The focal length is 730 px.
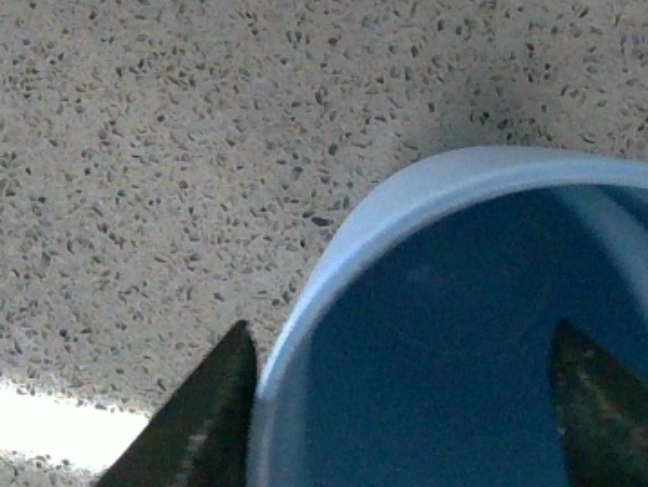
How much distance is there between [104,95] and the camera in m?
0.18

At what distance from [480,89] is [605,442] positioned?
0.12 metres

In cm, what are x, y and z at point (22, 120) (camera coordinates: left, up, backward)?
(7.8, 3.2, -18.6)

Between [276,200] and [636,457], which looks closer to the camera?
[636,457]

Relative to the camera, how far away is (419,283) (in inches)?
7.27

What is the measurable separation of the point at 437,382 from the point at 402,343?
1.4 cm

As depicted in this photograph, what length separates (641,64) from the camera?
17.6 centimetres

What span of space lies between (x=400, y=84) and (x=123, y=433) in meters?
0.12

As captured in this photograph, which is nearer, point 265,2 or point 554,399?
point 554,399

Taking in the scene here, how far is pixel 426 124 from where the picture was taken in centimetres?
18.1

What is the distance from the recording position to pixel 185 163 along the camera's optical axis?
7.32 inches

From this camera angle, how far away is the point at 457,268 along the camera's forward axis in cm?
18.3

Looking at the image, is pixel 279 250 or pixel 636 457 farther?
pixel 279 250

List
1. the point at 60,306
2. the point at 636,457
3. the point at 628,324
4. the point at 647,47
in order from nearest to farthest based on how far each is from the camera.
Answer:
the point at 636,457
the point at 628,324
the point at 647,47
the point at 60,306

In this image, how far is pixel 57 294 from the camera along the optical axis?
7.67 inches

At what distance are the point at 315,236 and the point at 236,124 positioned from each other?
3.5 centimetres

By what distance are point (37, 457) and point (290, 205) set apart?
0.10 m

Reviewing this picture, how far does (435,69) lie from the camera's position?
179 millimetres

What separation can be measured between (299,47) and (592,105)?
0.07m

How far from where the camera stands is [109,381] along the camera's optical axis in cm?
19.9

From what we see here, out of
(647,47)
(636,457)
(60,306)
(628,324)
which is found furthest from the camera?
(60,306)

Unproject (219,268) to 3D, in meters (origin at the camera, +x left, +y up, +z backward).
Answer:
(0.027, -0.006, -0.191)

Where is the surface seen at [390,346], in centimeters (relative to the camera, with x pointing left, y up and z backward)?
(-1.7, -2.6, -18.3)
